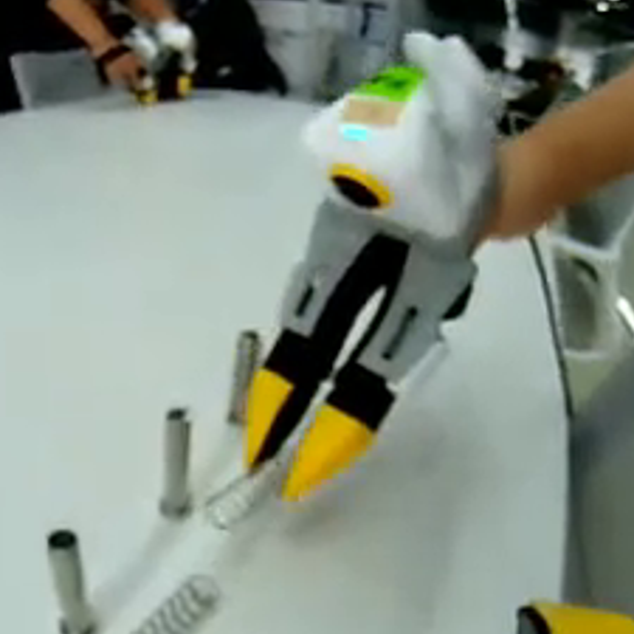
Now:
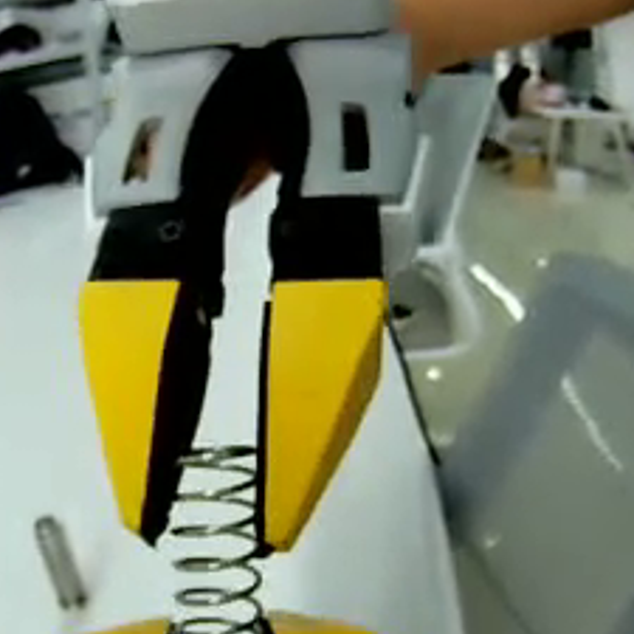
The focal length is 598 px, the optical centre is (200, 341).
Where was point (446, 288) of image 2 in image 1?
[598, 294]
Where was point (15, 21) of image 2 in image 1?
out of view
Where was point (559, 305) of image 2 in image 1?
out of view
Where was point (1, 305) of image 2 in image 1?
[199, 177]
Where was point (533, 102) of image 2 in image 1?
out of view
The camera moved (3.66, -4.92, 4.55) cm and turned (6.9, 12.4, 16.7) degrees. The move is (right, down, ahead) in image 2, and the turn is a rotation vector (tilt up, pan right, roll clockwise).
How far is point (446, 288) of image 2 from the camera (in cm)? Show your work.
Same point in image 1: (598, 294)
Lens distortion: too large to triangulate
Depth by eye ≈ 116.0 cm
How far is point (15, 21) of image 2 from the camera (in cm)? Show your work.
Same point in image 1: out of view, so can't triangulate
Depth by eye ≈ 211.5 cm
